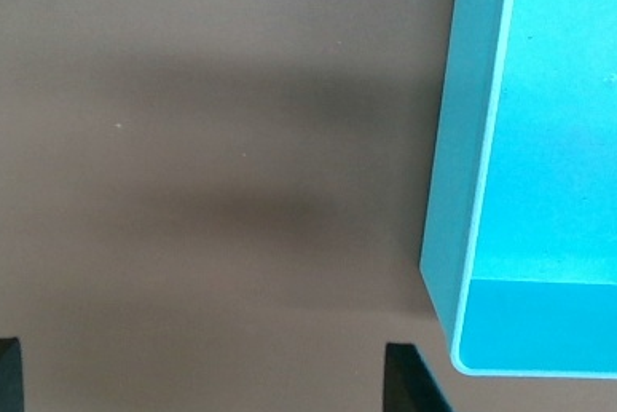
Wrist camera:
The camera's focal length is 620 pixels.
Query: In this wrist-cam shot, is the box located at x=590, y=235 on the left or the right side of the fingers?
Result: Pretty sure it's right.
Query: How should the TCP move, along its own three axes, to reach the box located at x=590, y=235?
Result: Move 258 mm to the right, 45 mm down and 270 mm forward.
